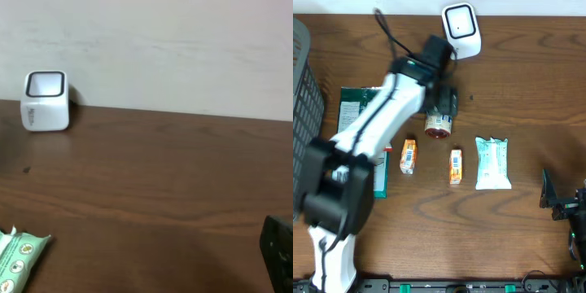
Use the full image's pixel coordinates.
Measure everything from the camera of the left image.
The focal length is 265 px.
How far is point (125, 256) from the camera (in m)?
0.279
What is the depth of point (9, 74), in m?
0.621
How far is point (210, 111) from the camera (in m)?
0.599
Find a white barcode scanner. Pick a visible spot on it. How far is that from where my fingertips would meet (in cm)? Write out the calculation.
Where the fingertips would meet: at (122, 242), depth ≈ 9.5 cm
White barcode scanner: at (46, 101), depth ≈ 48.5 cm
Forward = object depth − fingertip depth = 48.5 − 9.5 = 39.0 cm
Right of the fingertips ≈ -14.1 cm
Down from the fingertips ≈ -11.6 cm
Distance = √(forward² + right² + down²) = √(39.0² + (-14.1)² + (-11.6)²) = 43.1 cm
